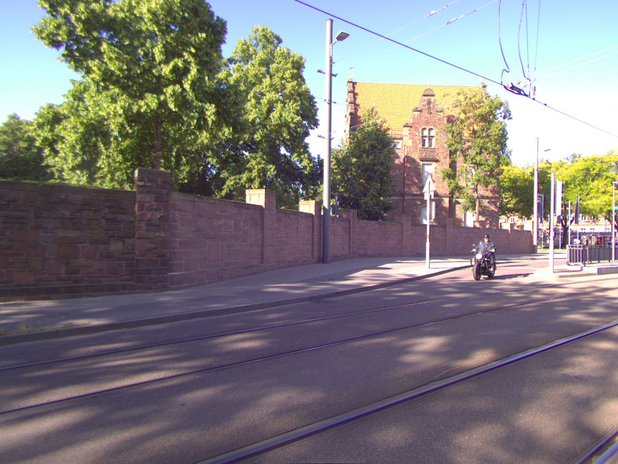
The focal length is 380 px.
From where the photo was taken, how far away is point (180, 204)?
9.65 meters

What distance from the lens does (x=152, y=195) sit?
9094mm

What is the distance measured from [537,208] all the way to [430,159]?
13.1 m

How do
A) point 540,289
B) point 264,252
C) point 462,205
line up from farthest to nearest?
point 462,205
point 264,252
point 540,289

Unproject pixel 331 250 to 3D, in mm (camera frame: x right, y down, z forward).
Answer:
(1177, 891, 19027)

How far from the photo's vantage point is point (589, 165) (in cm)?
4688

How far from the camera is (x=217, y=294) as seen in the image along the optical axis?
862 cm

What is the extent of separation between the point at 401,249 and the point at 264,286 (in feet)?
52.0

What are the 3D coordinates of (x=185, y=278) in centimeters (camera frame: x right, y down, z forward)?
(-309, 113, 979)

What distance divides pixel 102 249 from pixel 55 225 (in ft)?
3.25

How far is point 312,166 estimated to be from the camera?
38296 mm

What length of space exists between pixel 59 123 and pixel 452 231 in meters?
24.2

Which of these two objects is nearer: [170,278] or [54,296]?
[54,296]

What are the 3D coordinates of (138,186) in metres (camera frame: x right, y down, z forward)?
(-3.89, -1.00, 8.98)

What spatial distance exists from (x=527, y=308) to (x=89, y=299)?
9115 millimetres

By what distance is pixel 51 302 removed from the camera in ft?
24.7

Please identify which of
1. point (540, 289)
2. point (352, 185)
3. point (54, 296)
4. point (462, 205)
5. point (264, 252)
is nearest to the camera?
point (54, 296)

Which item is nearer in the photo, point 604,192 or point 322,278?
point 322,278

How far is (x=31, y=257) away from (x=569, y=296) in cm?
1248

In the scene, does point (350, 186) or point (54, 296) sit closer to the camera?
point (54, 296)

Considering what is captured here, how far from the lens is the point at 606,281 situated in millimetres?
12576

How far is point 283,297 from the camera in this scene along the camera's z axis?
8.64 meters

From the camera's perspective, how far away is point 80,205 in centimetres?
849
